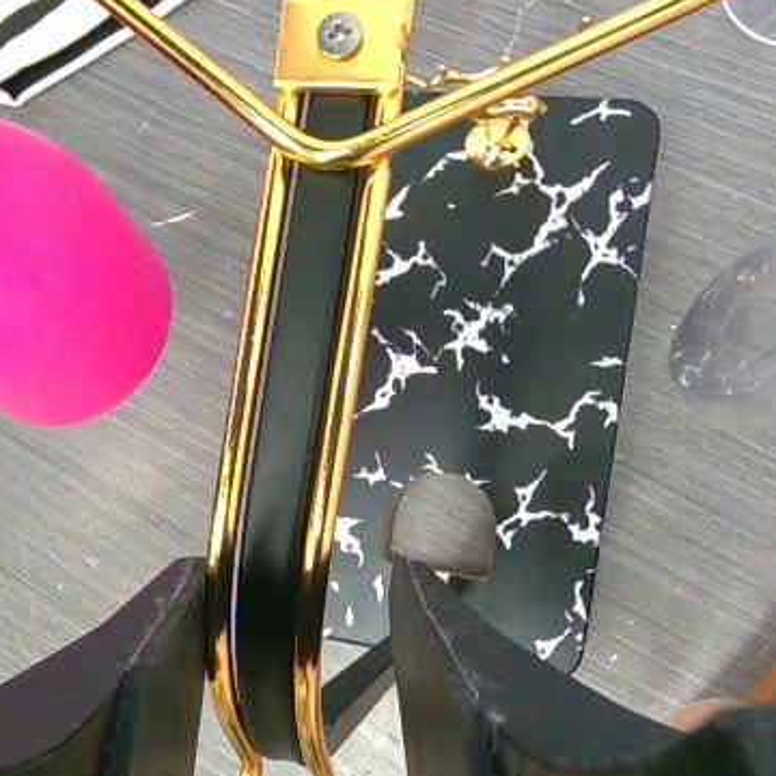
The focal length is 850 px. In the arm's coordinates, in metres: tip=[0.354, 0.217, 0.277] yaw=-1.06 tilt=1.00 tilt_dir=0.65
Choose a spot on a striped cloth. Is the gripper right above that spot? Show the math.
Striped cloth: pixel (24, 31)
Going straight down, the gripper lands at: (299, 574)
Gap right in the picture ≈ -0.210 m
Gap up in the picture ≈ 0.290 m
Picture right, in the arm's axes = (cos(yaw), sin(yaw)) = (cos(-1.06), sin(-1.06)) = (0.489, -0.872)
Picture up, in the arm's axes = (-sin(yaw), cos(yaw)) = (0.872, 0.489)
Move = gap right · picture right + gap up · picture up = -0.210 · (0.489, -0.872) + 0.290 · (0.872, 0.489) = (0.150, 0.325) m
Goal = tip + move = (0.354, 0.217) + (0.150, 0.325) = (0.504, 0.542) m
Length of the move = √(0.150² + 0.325²) = 0.358 m
Lined up (within 0.02 m)? 0.358 ≥ 0.02, so no
